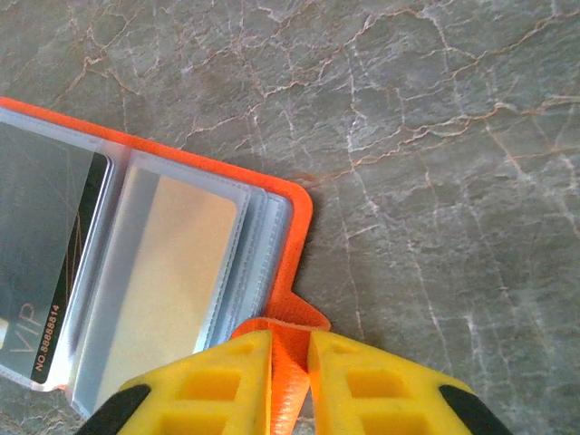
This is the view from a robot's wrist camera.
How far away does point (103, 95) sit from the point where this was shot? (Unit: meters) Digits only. 0.156
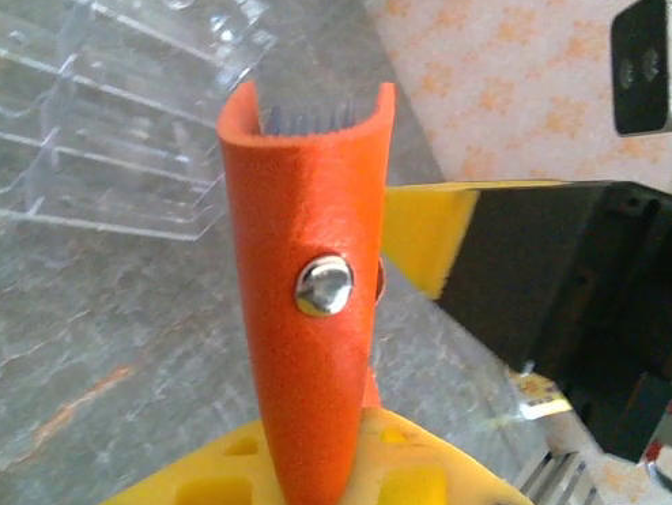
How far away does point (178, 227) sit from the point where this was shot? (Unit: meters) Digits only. 0.308
